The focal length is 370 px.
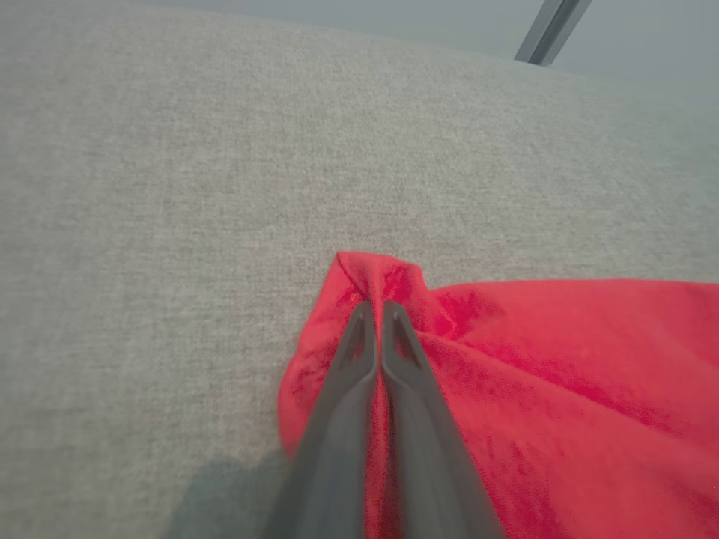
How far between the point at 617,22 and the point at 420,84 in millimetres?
526

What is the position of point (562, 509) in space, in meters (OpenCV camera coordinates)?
(0.046, 0.055, 0.076)

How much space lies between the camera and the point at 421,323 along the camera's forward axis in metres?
0.103

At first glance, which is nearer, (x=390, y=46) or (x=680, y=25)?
(x=390, y=46)

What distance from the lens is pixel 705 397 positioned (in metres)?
0.097

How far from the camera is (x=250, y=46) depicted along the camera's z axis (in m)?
0.180

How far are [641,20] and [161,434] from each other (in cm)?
73.3

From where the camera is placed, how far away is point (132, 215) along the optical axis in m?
0.112

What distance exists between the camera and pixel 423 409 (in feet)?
0.226

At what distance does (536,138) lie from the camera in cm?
18.1

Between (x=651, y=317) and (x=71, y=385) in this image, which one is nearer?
(x=71, y=385)

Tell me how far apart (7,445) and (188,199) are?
75 millimetres

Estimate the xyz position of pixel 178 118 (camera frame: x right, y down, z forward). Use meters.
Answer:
(-0.066, -0.056, 0.140)

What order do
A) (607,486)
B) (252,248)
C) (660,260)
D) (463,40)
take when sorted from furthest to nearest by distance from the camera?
(463,40) → (660,260) → (252,248) → (607,486)

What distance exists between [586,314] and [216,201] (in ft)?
0.409

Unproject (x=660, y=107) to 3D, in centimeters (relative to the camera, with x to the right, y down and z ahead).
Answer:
(22.7, -12.3, 25.6)

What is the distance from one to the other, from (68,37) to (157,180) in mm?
98

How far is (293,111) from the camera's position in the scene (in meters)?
0.156

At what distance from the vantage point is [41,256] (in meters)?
0.100

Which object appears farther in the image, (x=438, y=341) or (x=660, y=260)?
(x=660, y=260)

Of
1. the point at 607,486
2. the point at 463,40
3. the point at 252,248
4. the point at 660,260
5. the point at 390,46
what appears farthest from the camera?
the point at 463,40

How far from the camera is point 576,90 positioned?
0.236 metres

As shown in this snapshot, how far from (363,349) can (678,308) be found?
0.119 metres
